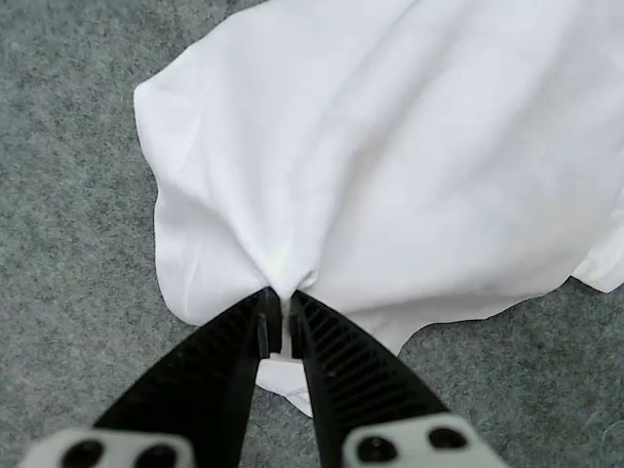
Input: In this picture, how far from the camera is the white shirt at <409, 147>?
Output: 16.4 cm
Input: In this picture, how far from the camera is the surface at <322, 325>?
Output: 11.7 cm
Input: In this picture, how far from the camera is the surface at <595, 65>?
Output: 17.9 cm
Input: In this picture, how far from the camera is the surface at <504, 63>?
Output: 16.7 cm
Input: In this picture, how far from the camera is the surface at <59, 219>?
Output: 23.9 cm
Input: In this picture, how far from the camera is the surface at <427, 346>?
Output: 25.0 cm
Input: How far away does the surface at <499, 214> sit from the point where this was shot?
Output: 17.5 cm
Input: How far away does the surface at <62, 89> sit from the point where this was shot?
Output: 22.9 cm
